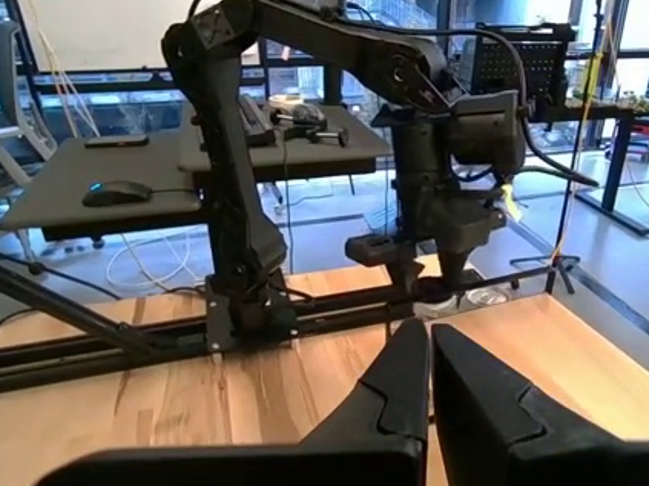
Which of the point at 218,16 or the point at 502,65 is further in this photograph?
the point at 502,65

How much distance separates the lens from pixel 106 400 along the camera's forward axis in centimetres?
64.9

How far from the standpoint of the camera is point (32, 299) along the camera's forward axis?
0.634 meters

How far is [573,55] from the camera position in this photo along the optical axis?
87.89 inches

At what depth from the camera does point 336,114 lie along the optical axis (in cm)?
140.0

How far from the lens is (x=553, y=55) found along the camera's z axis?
222.3 cm

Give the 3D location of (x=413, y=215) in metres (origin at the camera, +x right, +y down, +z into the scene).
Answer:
(0.090, -0.028, 0.495)

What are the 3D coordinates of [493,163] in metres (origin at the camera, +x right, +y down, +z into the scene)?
(0.162, -0.076, 0.461)

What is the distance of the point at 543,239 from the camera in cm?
275.3

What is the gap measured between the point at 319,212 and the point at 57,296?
259.6cm

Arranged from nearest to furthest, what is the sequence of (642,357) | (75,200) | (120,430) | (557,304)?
(557,304)
(120,430)
(75,200)
(642,357)

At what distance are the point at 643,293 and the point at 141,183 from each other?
2263 millimetres

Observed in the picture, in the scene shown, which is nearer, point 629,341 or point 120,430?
point 120,430

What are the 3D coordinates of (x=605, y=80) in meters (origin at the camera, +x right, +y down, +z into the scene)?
(1.873, -1.092, 3.115)

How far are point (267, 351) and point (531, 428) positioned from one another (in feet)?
2.223

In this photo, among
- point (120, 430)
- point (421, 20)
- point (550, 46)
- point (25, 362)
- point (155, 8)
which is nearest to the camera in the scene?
point (120, 430)

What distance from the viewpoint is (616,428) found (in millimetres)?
360

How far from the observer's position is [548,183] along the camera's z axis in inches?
138.79

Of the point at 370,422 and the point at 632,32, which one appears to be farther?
the point at 632,32

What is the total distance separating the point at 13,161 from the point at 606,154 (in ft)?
12.388

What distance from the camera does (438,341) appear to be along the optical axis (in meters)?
0.091

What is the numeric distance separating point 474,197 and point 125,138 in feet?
4.042

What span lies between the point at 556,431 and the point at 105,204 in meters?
1.109
